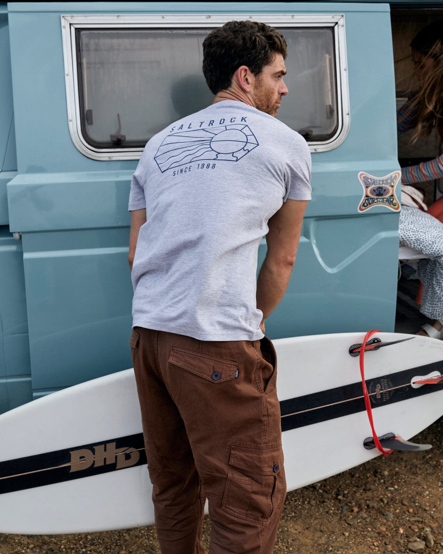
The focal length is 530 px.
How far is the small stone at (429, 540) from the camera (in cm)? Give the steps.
Edge pixels: (429, 531), (429, 548)
True size ≈ 6.8 cm
Size in pixels = 548 - 531 = 17 px
Distance from the camera = focal length · true size / size in pixels = 530 · 6.8 / 17 = 212.0 cm
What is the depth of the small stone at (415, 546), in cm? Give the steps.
Edge pixels: (406, 546), (425, 546)
True size ≈ 7.3 cm
Size in pixels = 425 - 406 = 19 px
Distance from the camera = focal length · true size / size in pixels = 530 · 7.3 / 19 = 203.6 cm
